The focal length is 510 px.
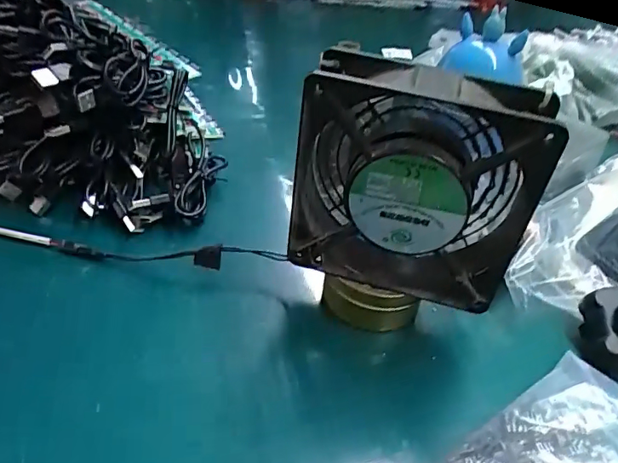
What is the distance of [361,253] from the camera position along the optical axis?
0.302 m

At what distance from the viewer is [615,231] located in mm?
355

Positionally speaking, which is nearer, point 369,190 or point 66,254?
point 369,190

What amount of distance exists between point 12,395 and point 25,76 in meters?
0.229

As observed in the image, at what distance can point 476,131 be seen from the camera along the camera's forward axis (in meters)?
0.273

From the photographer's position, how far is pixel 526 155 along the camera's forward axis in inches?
9.23

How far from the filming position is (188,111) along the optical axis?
464 millimetres

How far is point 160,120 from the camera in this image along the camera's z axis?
1.403 ft

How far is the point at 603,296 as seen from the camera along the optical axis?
31.3cm

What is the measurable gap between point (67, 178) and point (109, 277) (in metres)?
0.094

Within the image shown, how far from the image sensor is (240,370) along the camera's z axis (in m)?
0.334

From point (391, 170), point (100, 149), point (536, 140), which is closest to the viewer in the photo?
point (536, 140)

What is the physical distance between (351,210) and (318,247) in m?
0.036

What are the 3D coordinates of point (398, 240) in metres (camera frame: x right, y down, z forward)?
(0.048, 0.005, 0.277)

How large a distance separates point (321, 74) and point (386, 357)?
0.651 ft

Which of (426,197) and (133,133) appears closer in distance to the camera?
(426,197)

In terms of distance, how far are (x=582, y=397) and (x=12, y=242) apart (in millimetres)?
358

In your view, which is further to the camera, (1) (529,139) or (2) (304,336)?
(2) (304,336)

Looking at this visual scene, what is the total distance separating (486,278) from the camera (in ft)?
0.927

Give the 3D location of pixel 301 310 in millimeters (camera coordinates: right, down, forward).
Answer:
(-5, 54, 350)

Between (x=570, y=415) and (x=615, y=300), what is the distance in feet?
0.309

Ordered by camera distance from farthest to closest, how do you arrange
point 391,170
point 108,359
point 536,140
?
point 108,359
point 391,170
point 536,140

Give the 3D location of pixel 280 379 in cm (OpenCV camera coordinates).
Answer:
(-1.9, 9.7, 33.8)
